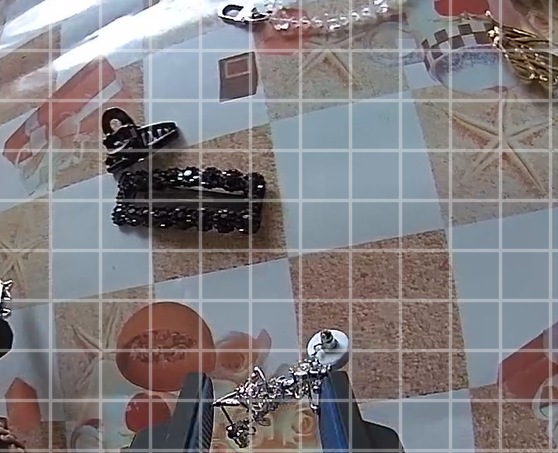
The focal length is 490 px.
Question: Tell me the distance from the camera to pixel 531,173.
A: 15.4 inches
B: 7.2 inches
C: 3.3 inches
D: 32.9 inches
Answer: B

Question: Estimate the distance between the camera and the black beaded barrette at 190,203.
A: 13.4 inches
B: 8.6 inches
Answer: B

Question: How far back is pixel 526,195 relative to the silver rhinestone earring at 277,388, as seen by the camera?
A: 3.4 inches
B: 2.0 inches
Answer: B

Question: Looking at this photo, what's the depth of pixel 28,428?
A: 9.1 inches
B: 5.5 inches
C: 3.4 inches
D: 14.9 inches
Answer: A

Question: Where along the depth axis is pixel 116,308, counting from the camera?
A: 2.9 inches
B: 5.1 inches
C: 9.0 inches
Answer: C

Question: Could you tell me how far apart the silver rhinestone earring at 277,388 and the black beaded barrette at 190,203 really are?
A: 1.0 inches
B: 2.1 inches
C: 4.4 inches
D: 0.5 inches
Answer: C

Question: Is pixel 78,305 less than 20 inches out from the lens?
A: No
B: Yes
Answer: B

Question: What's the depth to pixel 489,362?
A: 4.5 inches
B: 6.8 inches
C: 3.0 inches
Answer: B

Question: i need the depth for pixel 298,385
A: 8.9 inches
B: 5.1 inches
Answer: B

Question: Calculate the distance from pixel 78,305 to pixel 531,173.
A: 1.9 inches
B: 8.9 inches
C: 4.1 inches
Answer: B

